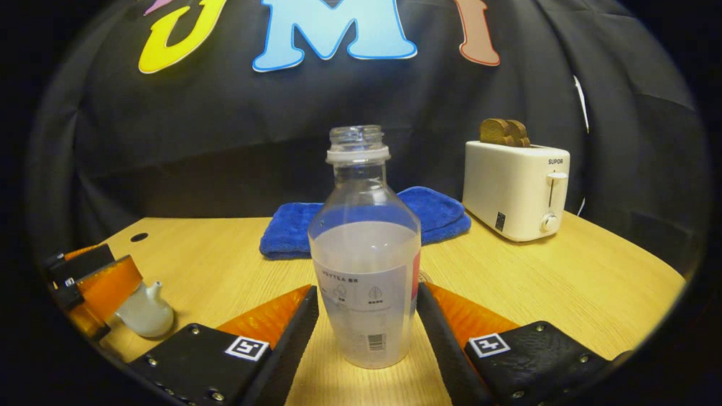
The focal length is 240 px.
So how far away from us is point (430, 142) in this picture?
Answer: 18.7 inches
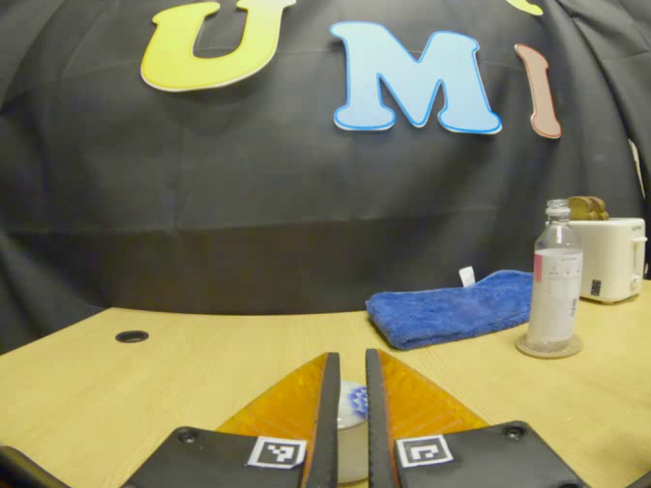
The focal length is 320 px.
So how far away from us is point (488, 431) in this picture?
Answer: 2.5 inches
